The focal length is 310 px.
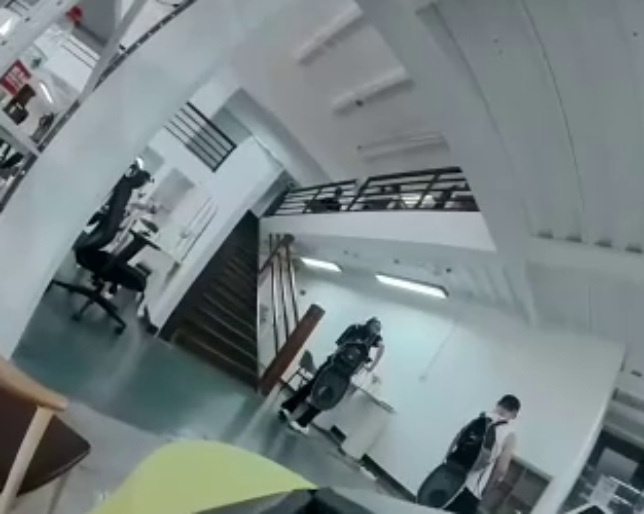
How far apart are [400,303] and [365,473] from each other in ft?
8.400

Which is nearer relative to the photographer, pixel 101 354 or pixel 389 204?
pixel 101 354

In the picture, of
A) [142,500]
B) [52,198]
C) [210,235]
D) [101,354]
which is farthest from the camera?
[210,235]

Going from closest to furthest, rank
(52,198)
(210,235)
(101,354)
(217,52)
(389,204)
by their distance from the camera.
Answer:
1. (52,198)
2. (217,52)
3. (101,354)
4. (210,235)
5. (389,204)

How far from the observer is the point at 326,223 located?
506.4 cm

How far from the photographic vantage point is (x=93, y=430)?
0.963 meters

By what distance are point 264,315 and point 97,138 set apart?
12.928 feet

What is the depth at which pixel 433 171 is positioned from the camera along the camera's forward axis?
434.4cm

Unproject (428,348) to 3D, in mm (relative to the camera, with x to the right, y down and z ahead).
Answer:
(1423, 1158, 3822)

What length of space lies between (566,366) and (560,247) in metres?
1.399

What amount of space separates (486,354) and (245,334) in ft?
10.091

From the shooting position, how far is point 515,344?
315.8 centimetres

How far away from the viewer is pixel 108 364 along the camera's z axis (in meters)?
1.535

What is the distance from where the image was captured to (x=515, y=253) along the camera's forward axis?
2490 mm

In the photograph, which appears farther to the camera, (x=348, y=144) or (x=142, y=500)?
(x=348, y=144)

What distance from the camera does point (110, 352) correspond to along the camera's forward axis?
1.692 meters

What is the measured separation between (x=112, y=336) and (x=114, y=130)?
171.3 cm

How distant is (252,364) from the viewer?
11.934 feet

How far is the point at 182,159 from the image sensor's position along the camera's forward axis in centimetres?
617.9

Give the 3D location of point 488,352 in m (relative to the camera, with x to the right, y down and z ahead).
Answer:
(1.989, 1.050, 3.292)

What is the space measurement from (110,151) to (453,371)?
3789 mm

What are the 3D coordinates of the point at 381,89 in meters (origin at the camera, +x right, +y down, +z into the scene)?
(1.293, -3.703, 6.659)

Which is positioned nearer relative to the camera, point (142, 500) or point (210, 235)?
point (142, 500)
